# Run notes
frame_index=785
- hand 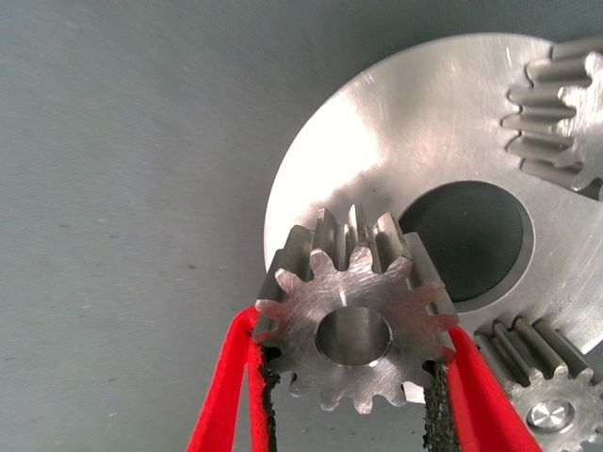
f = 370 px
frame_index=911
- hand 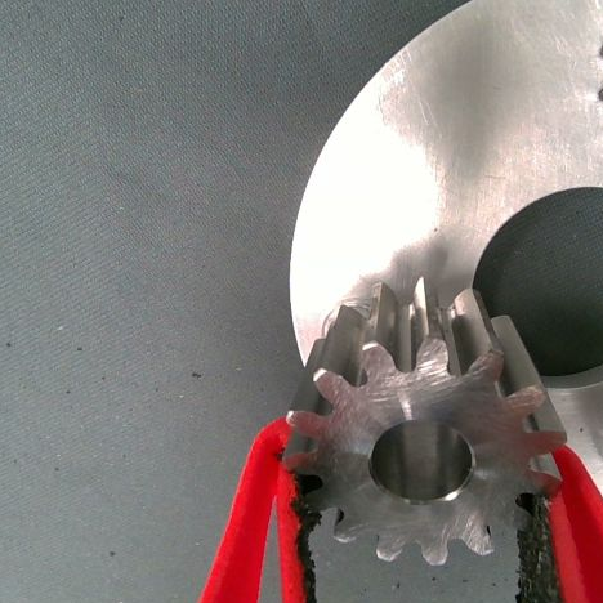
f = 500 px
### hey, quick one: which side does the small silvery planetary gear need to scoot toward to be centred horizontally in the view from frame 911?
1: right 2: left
2

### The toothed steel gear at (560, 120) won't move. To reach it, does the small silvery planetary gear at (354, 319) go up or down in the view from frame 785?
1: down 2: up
2

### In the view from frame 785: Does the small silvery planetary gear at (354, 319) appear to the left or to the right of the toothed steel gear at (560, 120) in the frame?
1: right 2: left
2

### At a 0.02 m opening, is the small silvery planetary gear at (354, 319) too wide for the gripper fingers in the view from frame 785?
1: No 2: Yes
2

